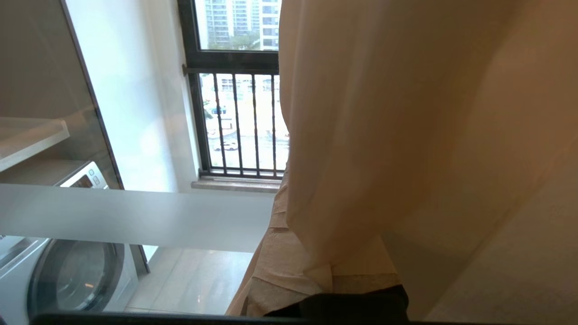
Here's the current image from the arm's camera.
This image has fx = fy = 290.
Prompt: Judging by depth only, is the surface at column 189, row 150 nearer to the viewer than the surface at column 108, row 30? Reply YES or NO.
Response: NO

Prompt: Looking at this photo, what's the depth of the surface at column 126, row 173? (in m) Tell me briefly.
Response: It's 1.47 metres away.

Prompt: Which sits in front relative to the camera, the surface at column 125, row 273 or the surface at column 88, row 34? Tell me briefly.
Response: It's the surface at column 88, row 34.

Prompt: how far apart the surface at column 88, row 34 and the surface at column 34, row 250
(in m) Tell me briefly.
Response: Approximately 0.84 metres.

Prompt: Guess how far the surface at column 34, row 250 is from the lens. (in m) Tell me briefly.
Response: Depth: 0.99 metres.

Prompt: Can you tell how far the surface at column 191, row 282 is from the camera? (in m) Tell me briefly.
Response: Close to 1.69 metres.

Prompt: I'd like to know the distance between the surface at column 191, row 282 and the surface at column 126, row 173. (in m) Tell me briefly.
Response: roughly 0.72 metres

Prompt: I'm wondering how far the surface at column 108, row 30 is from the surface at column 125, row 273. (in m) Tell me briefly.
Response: It's about 1.16 metres.

